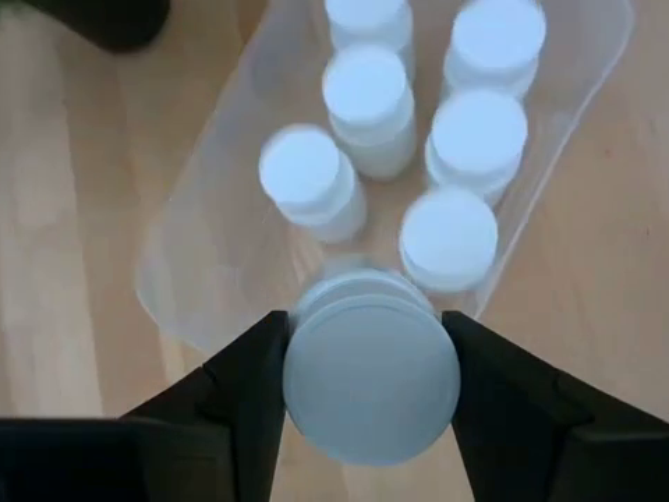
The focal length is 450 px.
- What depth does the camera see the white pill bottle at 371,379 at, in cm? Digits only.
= 8.6
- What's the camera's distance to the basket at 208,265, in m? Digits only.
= 0.269
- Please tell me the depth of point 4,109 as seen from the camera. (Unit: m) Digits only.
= 0.323
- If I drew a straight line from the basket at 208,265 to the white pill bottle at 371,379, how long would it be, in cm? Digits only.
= 20.2
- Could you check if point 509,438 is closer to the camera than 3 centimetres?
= No
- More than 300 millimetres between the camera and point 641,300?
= No
